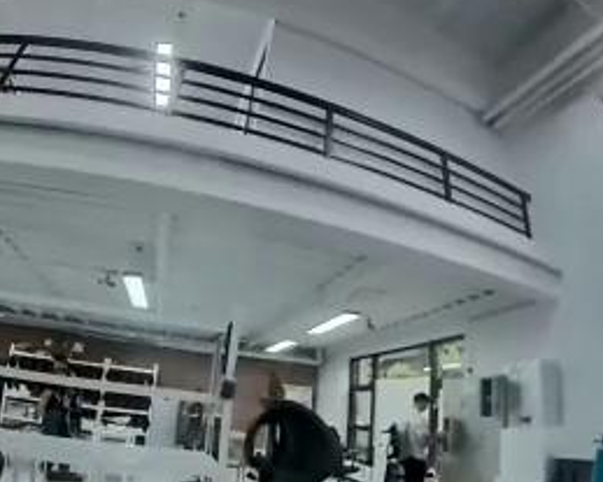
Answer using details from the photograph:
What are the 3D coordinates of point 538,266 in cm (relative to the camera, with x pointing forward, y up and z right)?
(333.9, -17.0, 248.9)

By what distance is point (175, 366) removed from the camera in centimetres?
662.1

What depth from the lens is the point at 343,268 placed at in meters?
3.816

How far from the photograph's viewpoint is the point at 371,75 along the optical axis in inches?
156.72

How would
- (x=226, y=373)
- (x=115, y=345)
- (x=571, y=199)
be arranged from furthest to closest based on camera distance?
(x=115, y=345) → (x=571, y=199) → (x=226, y=373)

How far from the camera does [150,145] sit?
7.172 ft

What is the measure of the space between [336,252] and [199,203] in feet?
5.211

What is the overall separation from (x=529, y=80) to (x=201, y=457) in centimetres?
516.4

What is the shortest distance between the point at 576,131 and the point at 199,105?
13.565ft

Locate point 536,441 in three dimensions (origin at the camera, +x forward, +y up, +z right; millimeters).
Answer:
(2590, -1746, 2259)

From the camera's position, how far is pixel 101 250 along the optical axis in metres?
3.570

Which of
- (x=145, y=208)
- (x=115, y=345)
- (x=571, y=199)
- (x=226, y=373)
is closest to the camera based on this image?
(x=226, y=373)

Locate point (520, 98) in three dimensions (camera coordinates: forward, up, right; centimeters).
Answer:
(411.6, 189.6, 274.0)

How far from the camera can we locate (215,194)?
7.279 ft

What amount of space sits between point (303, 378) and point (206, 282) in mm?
4182

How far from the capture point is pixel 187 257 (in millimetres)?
3658

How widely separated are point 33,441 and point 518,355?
4.722 m

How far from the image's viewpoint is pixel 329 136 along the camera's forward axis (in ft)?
9.981

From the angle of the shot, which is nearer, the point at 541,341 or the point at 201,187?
the point at 201,187

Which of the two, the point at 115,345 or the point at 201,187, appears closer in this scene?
the point at 201,187

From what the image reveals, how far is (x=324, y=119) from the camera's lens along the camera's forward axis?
314.0 centimetres

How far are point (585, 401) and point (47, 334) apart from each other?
8712 mm

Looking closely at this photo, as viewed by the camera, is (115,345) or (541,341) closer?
(541,341)
